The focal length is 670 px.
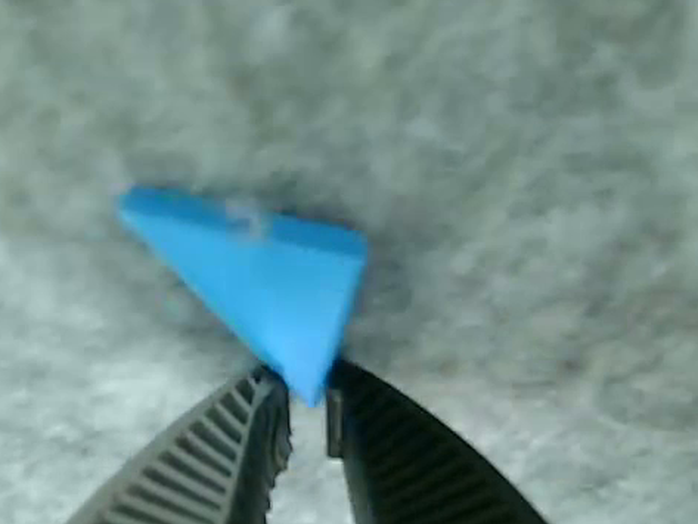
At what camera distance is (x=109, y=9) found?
0.255 feet

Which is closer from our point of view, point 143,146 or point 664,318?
point 143,146

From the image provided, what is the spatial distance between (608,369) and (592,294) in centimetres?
1.8

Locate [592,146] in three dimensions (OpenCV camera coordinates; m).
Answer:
(0.034, -0.016, 0.095)

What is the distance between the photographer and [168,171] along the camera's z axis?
0.088m

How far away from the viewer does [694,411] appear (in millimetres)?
127

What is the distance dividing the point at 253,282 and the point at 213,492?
0.029 meters

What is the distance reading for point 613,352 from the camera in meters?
0.115

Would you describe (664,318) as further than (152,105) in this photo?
Yes

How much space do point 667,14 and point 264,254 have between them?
0.199ft

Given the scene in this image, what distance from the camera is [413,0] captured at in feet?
0.268

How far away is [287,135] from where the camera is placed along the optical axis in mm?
88

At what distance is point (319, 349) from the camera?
0.103 meters

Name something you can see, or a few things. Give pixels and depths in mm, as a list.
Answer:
- blue triangle (257, 272): 95 mm

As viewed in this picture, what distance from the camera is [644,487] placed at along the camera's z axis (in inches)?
5.42

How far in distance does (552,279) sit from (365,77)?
4.4 centimetres

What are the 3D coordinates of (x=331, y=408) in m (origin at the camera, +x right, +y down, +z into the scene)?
(-0.003, 0.023, 0.107)
